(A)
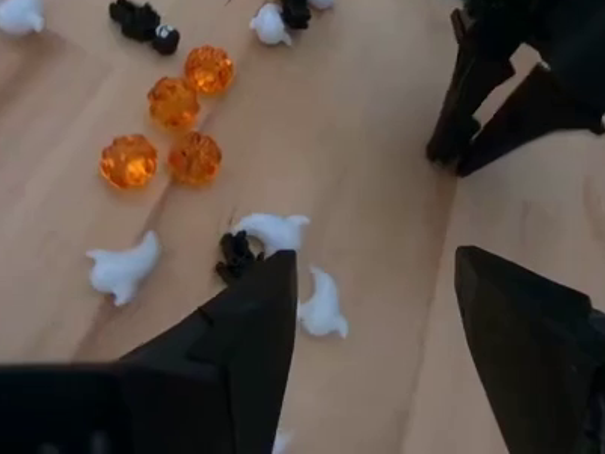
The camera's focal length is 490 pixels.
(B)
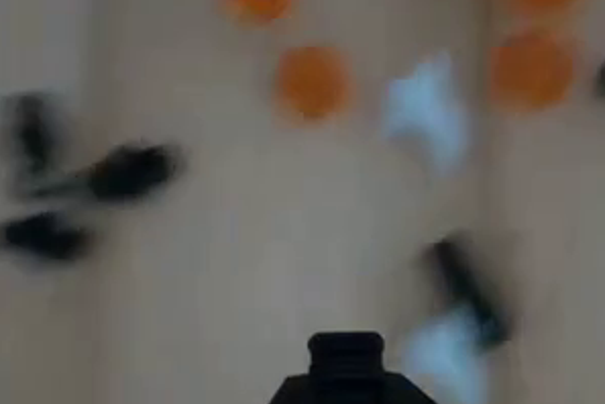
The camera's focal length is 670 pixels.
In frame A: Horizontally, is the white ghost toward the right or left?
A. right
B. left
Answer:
B.
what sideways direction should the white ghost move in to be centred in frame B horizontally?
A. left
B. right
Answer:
A.
